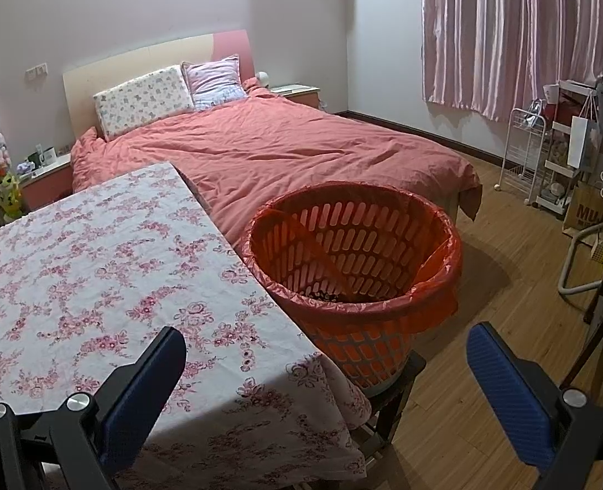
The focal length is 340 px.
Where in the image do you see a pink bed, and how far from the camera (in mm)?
[285, 154], 1376 mm

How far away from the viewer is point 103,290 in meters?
0.352

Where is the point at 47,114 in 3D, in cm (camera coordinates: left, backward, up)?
(182.3, -179.2, 88.6)

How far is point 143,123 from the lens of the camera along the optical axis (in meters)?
1.985

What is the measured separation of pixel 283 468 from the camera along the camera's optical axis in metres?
0.325

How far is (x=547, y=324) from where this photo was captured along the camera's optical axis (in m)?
1.066

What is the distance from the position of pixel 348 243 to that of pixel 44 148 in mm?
2438

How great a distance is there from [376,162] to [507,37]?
1598mm

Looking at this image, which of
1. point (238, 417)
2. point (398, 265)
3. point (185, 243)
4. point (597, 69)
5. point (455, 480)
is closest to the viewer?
point (238, 417)

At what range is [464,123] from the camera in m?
2.377

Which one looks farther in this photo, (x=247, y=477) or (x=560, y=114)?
(x=560, y=114)

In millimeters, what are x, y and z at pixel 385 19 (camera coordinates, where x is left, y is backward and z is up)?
(-710, -2486, 2001)

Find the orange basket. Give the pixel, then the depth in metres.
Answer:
(357, 259), 0.590 metres

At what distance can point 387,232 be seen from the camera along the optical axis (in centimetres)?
54.2

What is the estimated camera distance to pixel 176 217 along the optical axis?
0.477 metres

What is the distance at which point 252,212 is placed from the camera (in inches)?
37.99

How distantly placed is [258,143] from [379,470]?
140.4cm

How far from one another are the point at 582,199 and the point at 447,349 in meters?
1.200

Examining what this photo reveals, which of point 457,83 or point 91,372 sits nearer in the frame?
point 91,372
